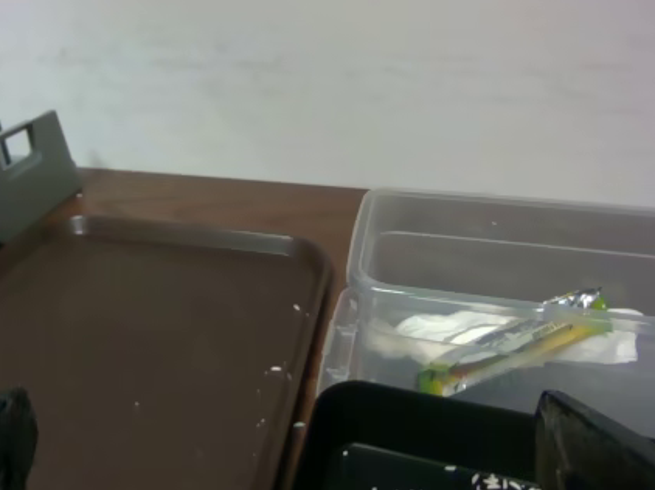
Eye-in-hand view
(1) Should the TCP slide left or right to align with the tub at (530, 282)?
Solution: right
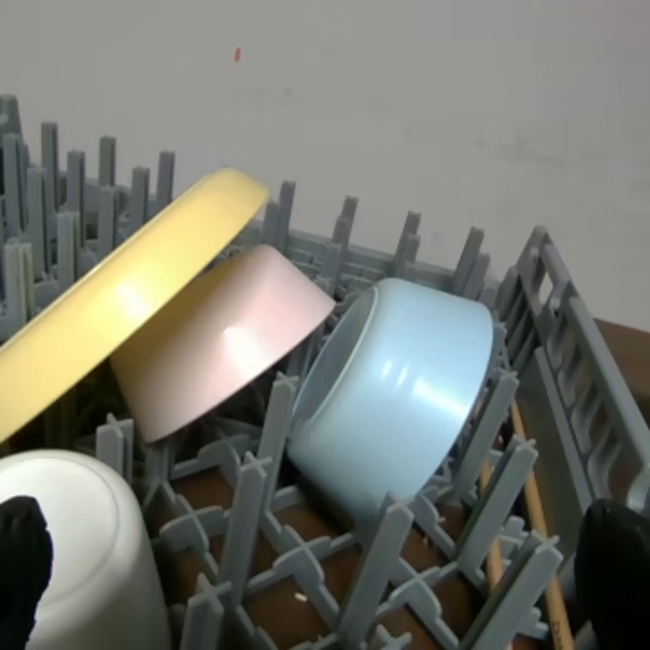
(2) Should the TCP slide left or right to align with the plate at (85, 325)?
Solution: left
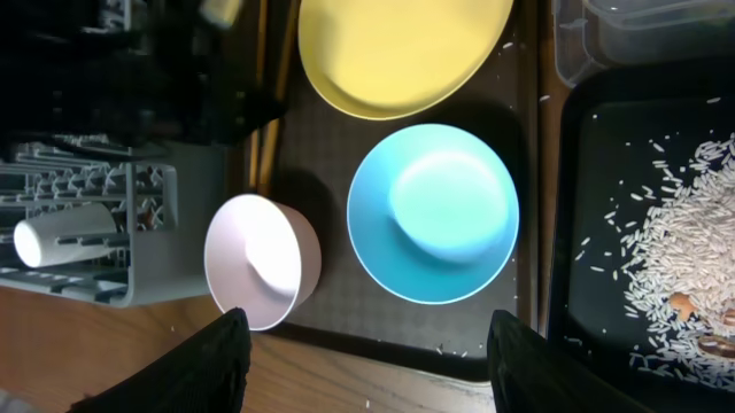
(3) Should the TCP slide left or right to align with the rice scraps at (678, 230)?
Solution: right
